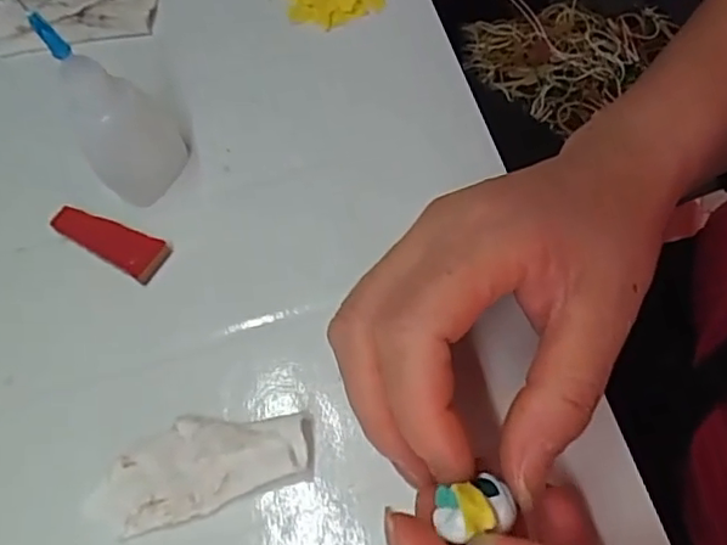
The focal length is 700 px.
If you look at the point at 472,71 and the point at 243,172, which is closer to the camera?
the point at 243,172

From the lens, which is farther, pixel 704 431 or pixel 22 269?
pixel 704 431

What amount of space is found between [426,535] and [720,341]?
251 mm

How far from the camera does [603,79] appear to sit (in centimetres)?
62.1

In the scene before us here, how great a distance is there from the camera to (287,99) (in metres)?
0.311

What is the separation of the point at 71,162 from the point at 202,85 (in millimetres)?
66

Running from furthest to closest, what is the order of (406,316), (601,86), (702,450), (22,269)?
(601,86), (702,450), (22,269), (406,316)

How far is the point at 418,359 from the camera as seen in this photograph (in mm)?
177

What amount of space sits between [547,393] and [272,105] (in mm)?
186

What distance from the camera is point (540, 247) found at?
0.624ft

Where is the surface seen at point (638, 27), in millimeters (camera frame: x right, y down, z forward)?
(270, -240, 647)

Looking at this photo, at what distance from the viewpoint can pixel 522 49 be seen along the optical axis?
2.112ft

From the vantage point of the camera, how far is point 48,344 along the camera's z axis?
0.274m

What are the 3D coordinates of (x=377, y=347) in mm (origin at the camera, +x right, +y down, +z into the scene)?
(4, 19, 186)

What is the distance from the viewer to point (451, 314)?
17.9 cm

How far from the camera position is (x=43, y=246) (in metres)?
0.295

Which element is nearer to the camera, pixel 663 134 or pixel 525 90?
pixel 663 134

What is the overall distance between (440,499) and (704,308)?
24.8 cm

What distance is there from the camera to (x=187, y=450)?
244 millimetres

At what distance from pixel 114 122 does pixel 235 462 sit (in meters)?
0.131

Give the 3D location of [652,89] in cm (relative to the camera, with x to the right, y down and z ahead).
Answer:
(11.5, -7.3, 26.4)

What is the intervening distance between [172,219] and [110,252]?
2.6cm

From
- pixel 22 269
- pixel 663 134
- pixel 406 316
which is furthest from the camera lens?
pixel 22 269
